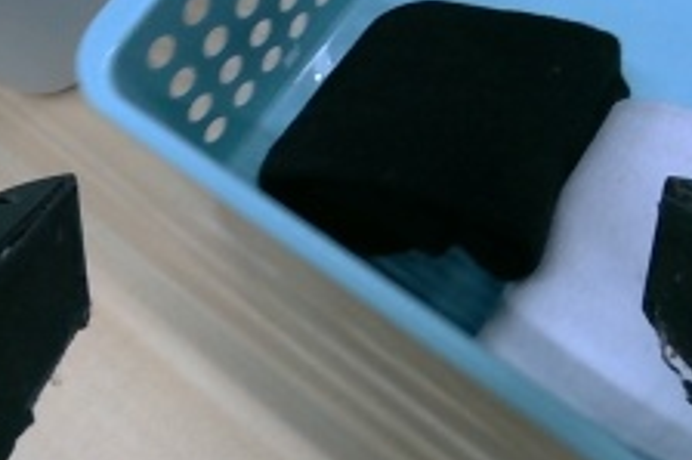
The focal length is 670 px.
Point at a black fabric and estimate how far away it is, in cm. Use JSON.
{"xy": [424, 155], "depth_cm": 18.1}
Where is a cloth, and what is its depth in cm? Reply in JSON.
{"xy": [569, 331], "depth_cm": 16.3}
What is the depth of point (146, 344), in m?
0.22
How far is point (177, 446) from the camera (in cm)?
20.4
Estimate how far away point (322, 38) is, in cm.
24.1
